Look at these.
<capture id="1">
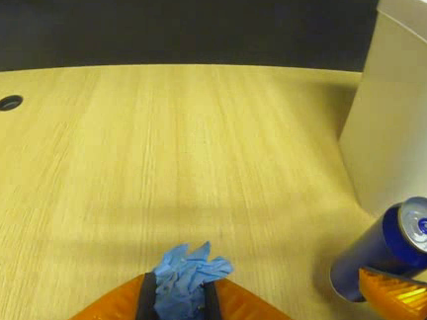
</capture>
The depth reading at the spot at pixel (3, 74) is 20 inches.
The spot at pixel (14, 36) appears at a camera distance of 18 inches.
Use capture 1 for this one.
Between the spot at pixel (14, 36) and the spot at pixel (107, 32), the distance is 7 inches.
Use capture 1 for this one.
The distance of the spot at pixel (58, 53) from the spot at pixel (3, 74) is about 5 inches.
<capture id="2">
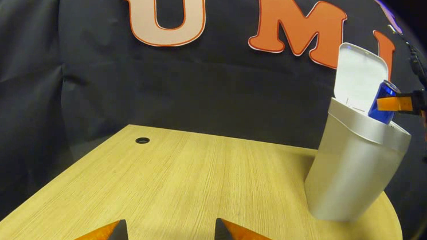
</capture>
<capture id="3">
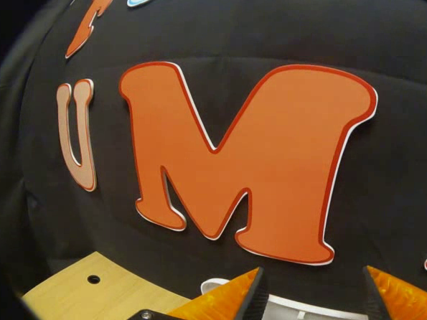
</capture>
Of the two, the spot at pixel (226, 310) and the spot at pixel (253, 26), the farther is the spot at pixel (253, 26).
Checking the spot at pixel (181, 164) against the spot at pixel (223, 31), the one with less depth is the spot at pixel (223, 31).
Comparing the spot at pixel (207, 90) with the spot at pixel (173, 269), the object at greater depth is the spot at pixel (173, 269).
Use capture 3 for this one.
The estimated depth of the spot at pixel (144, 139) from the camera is 13 inches.
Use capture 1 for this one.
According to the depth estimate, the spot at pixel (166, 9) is 19 inches from the camera.
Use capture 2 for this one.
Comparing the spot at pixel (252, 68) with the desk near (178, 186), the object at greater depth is the spot at pixel (252, 68).
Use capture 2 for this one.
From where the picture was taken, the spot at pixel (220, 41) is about 22 inches away.
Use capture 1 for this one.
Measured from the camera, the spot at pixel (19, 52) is 20 inches away.
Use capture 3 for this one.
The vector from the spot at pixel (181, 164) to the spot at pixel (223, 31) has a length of 8 inches.
